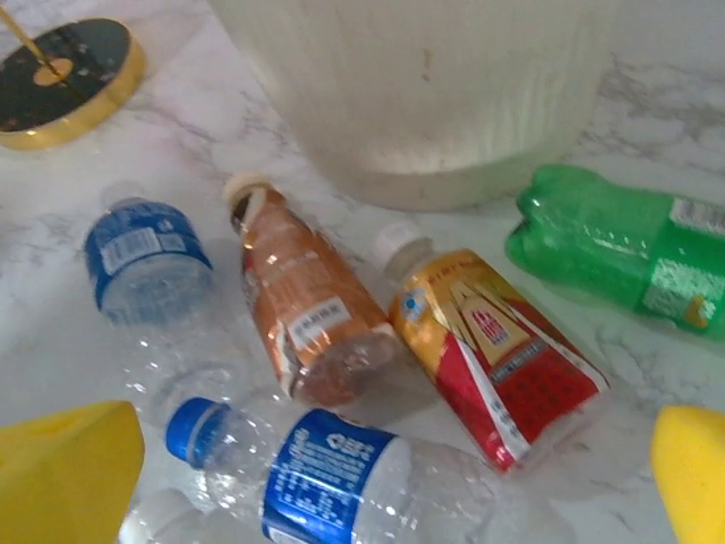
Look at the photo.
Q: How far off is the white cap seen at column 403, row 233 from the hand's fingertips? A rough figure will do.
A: Measured from the fingertips, the white cap seen at column 403, row 233 is 183 mm away.
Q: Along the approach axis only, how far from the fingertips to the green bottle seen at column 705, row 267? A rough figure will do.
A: Counting only the direction the gripper points, the green bottle seen at column 705, row 267 is ahead of the jaw tips by 122 mm.
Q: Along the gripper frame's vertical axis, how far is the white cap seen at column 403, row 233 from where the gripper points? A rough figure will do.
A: In the gripper's frame, the vertical correction needed to align with the white cap seen at column 403, row 233 is 43 mm down.
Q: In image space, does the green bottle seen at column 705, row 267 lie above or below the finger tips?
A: The green bottle seen at column 705, row 267 appears above the finger tips in the image.
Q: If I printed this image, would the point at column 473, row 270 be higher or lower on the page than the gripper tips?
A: The point at column 473, row 270 is higher in the image.
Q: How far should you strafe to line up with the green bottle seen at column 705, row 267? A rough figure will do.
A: Lining my fingers up with the green bottle seen at column 705, row 267 takes a sideways move of 129 mm right.
